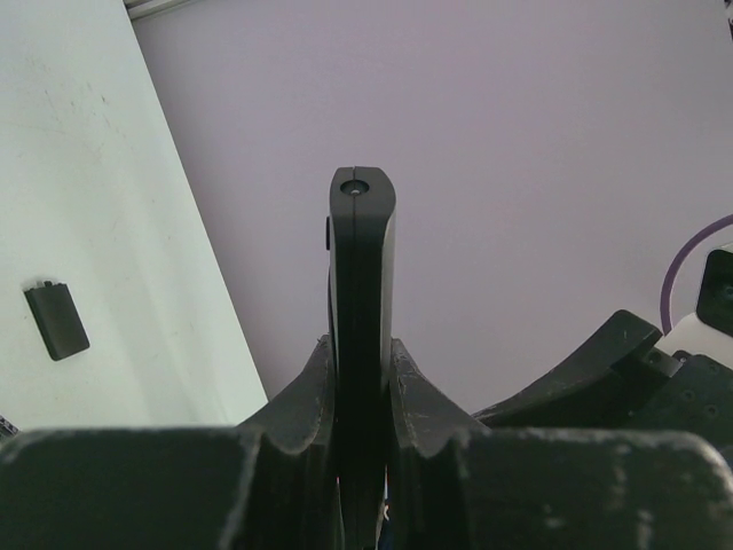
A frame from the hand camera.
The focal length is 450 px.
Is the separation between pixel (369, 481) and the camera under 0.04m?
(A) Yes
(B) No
(B)
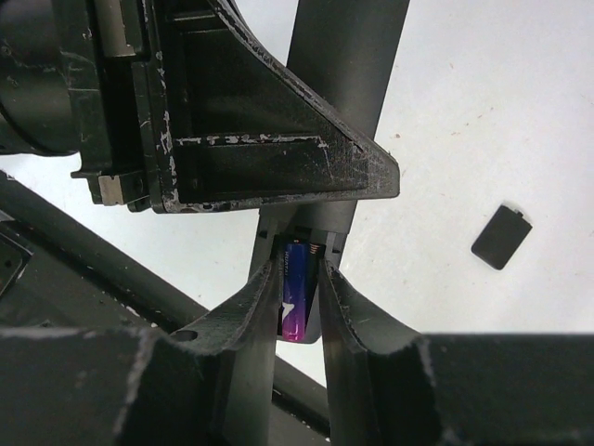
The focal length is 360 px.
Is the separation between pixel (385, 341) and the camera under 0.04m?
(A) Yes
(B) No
(B)
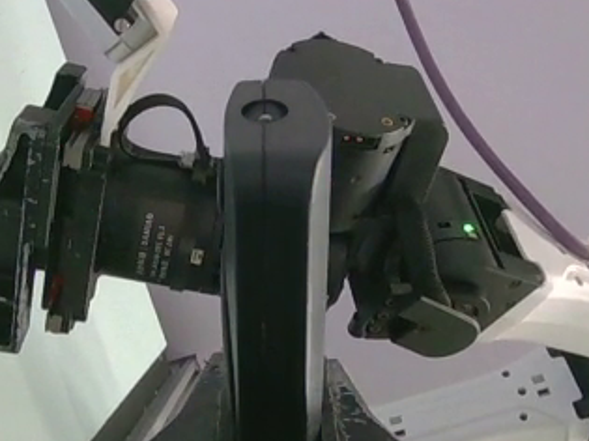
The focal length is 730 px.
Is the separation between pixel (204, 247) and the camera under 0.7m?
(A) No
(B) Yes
(B)
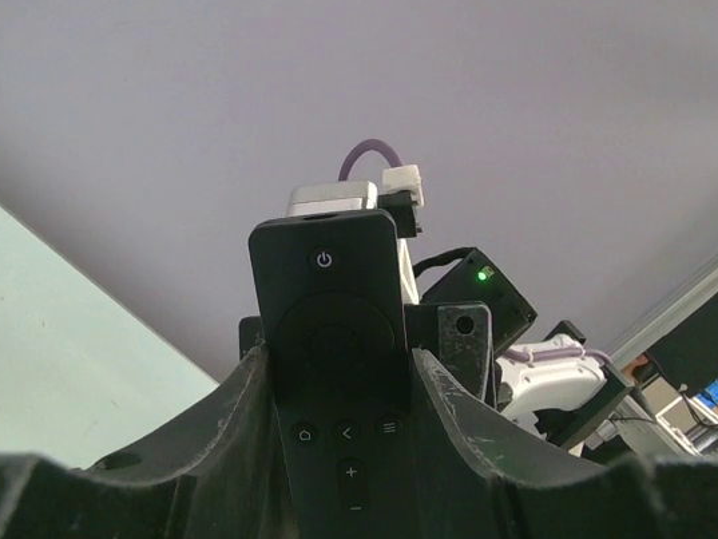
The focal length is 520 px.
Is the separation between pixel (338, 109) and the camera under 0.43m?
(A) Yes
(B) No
(B)
